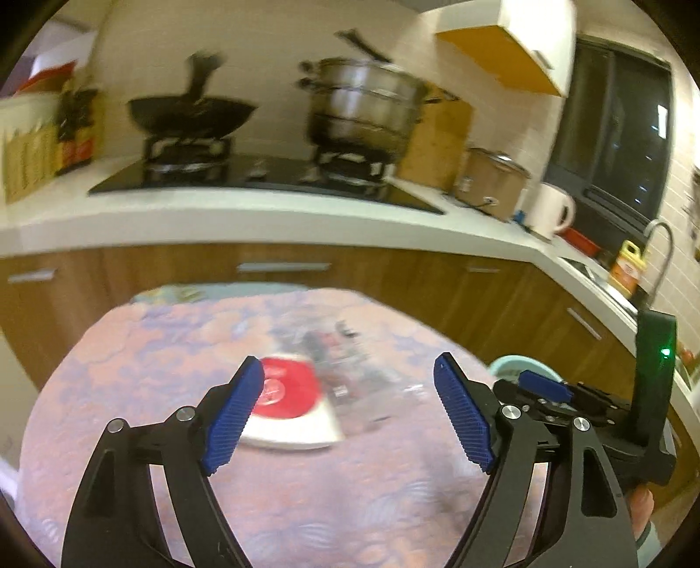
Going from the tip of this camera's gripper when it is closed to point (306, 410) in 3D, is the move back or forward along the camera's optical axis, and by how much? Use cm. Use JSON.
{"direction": "forward", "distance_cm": 7.0}

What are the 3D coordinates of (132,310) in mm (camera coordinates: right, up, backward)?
(-251, -24, -236)

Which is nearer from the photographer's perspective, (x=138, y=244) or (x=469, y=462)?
(x=469, y=462)

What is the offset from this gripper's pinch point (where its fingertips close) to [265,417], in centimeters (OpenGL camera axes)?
(-6.6, -6.6, -5.7)

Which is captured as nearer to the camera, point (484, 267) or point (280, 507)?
point (280, 507)

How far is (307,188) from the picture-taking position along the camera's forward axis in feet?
1.437

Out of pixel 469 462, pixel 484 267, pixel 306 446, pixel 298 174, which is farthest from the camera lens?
pixel 484 267

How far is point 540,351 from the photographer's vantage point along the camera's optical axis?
0.689m

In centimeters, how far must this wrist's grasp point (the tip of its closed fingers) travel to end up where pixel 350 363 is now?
16.9

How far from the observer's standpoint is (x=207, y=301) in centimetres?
29.9

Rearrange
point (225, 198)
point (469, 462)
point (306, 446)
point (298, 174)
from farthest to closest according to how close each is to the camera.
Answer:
point (298, 174) → point (225, 198) → point (469, 462) → point (306, 446)

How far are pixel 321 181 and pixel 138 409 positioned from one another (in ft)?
1.622

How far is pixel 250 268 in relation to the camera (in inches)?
15.09

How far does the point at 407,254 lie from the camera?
0.506m

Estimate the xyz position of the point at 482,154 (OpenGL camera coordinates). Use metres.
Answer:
(0.489, 0.495, -0.811)

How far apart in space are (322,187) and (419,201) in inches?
9.65

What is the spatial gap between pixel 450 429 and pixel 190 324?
307 mm

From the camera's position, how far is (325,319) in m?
0.337

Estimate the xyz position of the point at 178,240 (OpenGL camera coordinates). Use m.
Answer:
(-0.233, 0.066, -0.309)

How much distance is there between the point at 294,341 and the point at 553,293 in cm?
77.4

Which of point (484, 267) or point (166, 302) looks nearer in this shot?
point (166, 302)

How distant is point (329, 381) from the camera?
0.265 m

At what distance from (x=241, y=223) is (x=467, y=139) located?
1.119 metres

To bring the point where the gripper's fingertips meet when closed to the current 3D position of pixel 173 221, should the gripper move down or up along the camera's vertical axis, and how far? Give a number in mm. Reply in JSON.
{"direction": "up", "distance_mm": 124}

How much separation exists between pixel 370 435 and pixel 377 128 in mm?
597

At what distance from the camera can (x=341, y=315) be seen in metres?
0.352

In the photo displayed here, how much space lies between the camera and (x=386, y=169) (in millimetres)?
713
